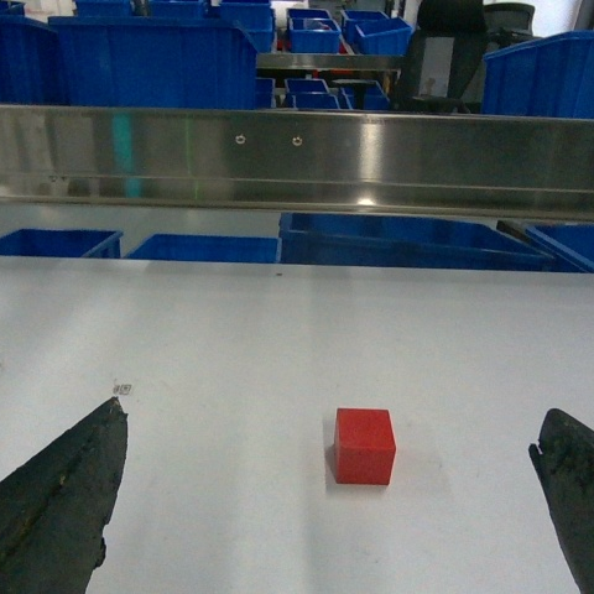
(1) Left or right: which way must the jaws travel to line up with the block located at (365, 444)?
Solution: right
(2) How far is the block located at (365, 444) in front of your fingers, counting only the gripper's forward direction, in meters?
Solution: 0.152 meters
